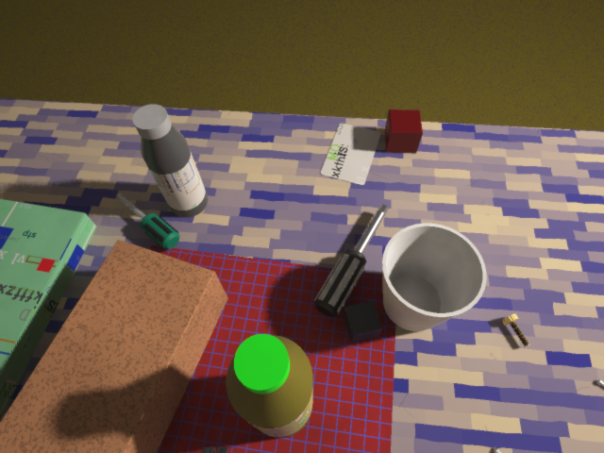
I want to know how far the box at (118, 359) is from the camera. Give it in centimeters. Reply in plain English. The camera sees the box at (118, 359) at a depth of 33.1 centimeters.
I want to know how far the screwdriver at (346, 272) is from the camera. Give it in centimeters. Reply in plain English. The camera sees the screwdriver at (346, 272) at a depth of 41.0 centimeters.
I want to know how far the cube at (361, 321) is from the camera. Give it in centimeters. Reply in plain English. The camera sees the cube at (361, 321) at a depth of 38.4 centimeters.
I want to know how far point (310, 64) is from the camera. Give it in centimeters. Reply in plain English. The camera sees point (310, 64) at a depth of 195.3 centimeters.
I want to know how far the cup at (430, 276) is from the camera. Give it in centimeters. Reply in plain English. The camera sees the cup at (430, 276) at a depth of 41.8 centimeters.
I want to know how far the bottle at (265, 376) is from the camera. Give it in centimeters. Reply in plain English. The camera sees the bottle at (265, 376) at a depth of 22.7 centimeters.
